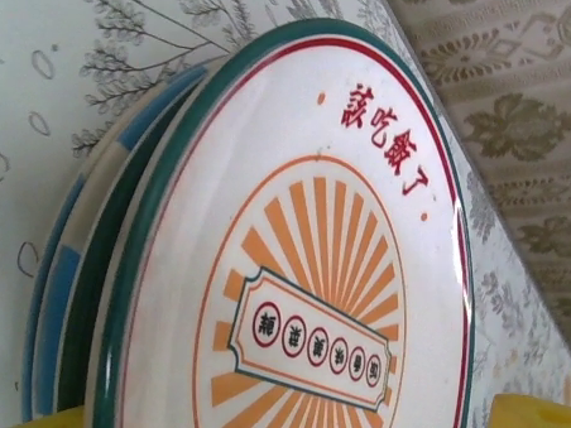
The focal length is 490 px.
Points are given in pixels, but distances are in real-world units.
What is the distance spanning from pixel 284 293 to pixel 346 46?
7.7 centimetres

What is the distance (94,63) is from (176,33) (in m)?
0.03

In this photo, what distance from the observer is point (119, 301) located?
8.2 centimetres

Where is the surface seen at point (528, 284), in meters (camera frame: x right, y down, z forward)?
(0.213, 0.062, 0.423)

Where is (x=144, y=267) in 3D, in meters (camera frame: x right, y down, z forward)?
(-0.025, 0.010, 0.089)

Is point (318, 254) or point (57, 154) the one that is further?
point (318, 254)

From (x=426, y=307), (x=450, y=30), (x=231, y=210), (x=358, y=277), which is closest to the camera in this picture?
(x=231, y=210)

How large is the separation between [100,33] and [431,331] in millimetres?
175

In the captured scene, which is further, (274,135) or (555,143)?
(555,143)

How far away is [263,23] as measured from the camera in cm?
18.8

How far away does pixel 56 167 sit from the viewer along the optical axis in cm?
12.7

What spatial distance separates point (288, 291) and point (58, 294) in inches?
2.64

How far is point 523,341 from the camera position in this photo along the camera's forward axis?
40.7cm

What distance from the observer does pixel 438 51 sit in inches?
12.49

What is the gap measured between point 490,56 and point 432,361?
0.20 m

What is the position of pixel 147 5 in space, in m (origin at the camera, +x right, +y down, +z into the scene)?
(-0.041, -0.062, 0.151)

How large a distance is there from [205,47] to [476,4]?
19.0 cm

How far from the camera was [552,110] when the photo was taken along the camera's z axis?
1.064 ft

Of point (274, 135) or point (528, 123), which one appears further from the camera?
point (528, 123)

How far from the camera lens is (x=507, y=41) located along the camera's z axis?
0.29m

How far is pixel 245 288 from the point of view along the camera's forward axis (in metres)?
0.13

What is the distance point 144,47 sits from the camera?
0.15 m

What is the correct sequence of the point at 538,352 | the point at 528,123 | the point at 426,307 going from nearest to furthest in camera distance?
1. the point at 426,307
2. the point at 528,123
3. the point at 538,352
